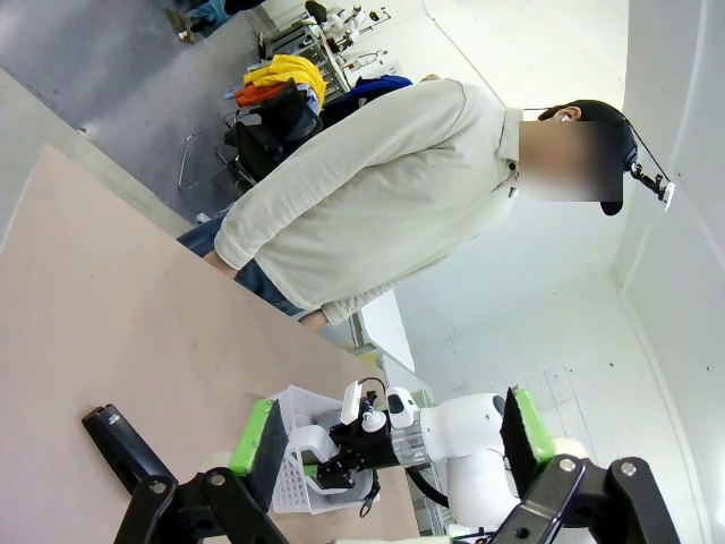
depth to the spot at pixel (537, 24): 255.2 cm
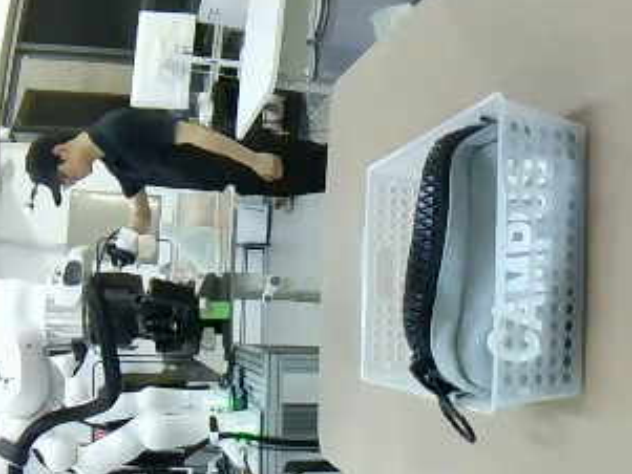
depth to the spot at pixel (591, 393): 53.6 cm
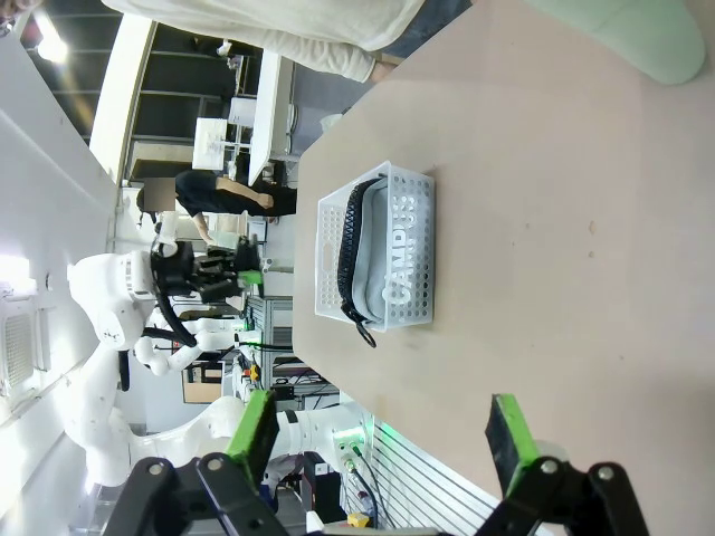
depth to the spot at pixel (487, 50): 40.6 cm
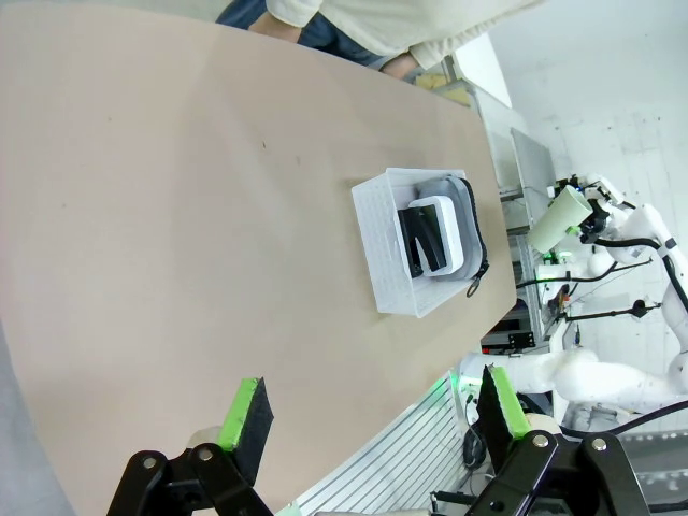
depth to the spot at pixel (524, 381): 99.4 cm
